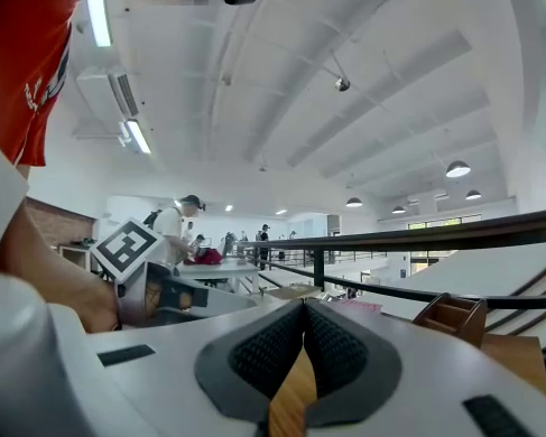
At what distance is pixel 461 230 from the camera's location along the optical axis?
0.978 ft

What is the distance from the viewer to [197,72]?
2224 millimetres

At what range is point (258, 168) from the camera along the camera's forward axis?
208.42 inches

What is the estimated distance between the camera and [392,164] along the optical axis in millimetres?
4460

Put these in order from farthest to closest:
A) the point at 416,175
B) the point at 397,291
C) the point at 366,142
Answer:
the point at 416,175
the point at 366,142
the point at 397,291

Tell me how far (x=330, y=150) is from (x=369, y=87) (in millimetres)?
2234

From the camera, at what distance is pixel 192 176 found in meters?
4.698

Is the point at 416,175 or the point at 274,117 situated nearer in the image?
the point at 274,117

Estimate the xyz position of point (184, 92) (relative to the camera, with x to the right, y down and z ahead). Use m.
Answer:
(-1.747, -2.288, 2.622)

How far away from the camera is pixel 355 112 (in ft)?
10.052

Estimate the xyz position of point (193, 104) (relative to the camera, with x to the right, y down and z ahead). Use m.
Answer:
(-1.677, -2.225, 2.945)

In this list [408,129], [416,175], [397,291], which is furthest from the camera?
[416,175]

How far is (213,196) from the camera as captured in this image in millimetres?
4820

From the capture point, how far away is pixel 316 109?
10.507 ft

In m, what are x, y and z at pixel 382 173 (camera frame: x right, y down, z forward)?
(3.844, -1.623, 5.054)

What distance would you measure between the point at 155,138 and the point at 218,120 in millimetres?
1885

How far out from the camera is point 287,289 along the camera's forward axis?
75.1cm

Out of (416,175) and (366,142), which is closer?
(366,142)

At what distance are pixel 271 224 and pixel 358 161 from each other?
348.7cm

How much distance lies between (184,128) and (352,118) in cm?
390.0

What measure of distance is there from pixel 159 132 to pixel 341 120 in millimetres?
4408

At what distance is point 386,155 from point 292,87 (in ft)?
11.326

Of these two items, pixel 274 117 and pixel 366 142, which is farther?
pixel 366 142
